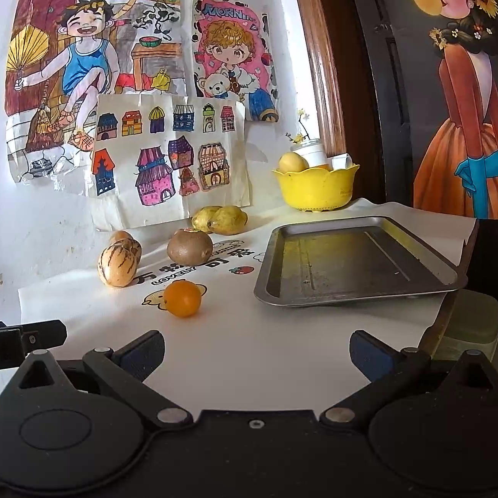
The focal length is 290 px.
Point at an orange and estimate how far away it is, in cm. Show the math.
Location: (182, 296)
Edge pixels: (176, 316), (188, 281)
Apparent size = √((188 - 176)² + (316 - 281)²) = 37 px
Real size ≈ 3.4 cm
Distance from the camera = focal length × real size / apparent size = 290 × 3.4 / 37 = 26.6 cm
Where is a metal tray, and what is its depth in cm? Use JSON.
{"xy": [348, 260], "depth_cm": 34.2}
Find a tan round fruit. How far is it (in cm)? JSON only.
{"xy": [116, 261], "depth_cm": 31.9}
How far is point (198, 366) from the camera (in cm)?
18.9
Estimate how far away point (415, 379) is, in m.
0.069
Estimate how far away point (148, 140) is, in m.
0.480
